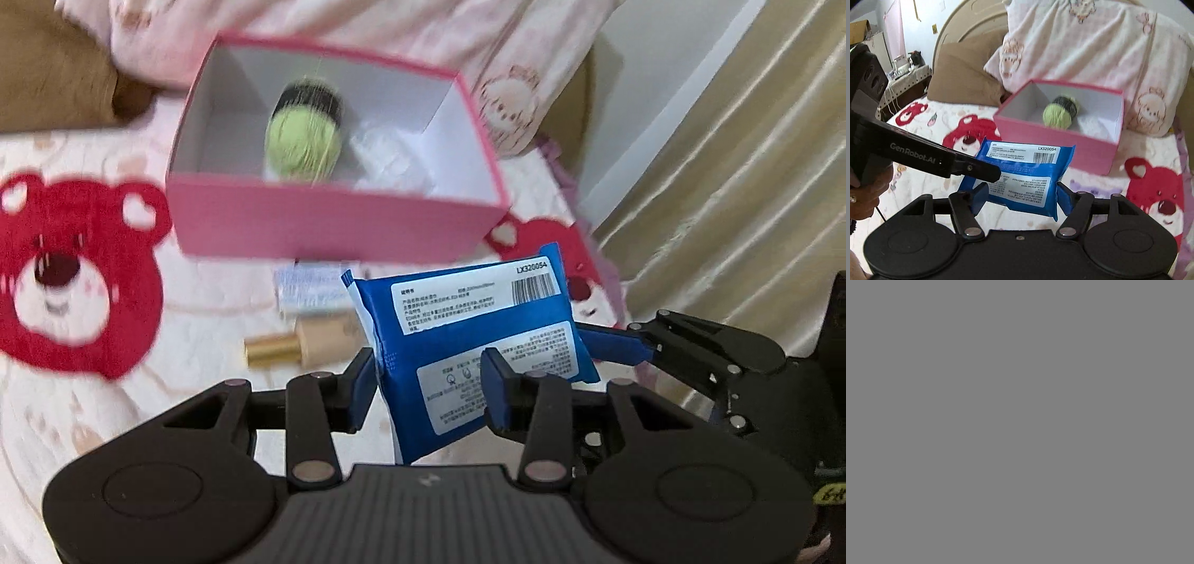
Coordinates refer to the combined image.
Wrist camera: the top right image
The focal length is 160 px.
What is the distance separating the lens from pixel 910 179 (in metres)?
0.402

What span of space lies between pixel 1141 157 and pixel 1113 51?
0.939 feet

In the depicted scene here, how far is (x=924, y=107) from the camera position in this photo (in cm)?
75.3

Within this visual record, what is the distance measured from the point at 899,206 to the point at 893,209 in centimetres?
3.1

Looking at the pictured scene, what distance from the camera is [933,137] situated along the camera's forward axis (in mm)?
539

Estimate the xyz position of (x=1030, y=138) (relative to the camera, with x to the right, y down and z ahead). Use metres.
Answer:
(0.022, -0.021, 0.348)

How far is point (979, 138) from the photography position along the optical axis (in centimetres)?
48.3

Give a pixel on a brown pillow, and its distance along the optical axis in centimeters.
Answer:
(961, 75), 61.2 centimeters

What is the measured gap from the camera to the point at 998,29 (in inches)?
21.56

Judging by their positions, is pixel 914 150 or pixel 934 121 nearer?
pixel 914 150

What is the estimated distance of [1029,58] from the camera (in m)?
0.442

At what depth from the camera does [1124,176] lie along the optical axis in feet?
0.973

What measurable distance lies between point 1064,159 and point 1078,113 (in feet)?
1.210

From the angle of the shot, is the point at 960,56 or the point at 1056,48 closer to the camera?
the point at 1056,48

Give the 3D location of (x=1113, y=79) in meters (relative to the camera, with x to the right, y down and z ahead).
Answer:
(0.254, -0.188, 0.355)

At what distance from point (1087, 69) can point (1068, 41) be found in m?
0.097

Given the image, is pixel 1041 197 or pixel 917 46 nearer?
pixel 1041 197

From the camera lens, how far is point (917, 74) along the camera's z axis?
116.3 cm
